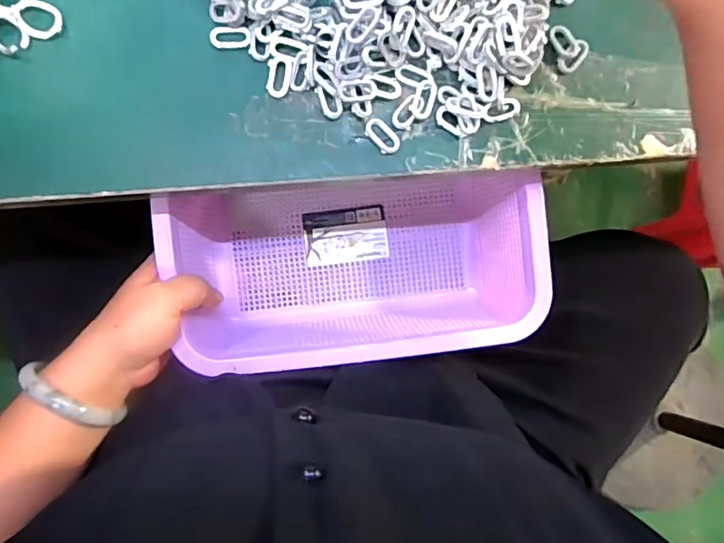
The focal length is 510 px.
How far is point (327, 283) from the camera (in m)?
0.346
